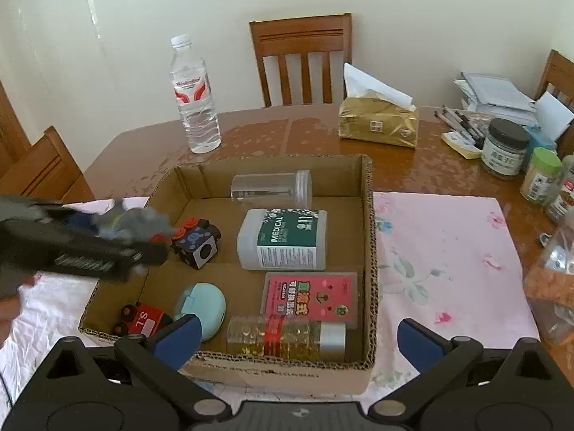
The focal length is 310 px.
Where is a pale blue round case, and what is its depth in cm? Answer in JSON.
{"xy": [202, 307], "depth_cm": 26.4}
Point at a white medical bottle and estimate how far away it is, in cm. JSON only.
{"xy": [282, 240], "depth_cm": 27.4}
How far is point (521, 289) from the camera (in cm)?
27.3
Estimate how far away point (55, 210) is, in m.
0.188
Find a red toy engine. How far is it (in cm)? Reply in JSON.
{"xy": [145, 320], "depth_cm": 25.4}
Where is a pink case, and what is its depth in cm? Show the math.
Pixel: (311, 299)
Edges: (265, 294), (357, 300)
Size in the image = √((357 - 265)² + (300 - 294)²) = 92 px
True size ≈ 8.4 cm
Depth = focal length × true size / size in the image = 310 × 8.4 / 92 = 28.3 cm
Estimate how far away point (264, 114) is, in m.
0.588
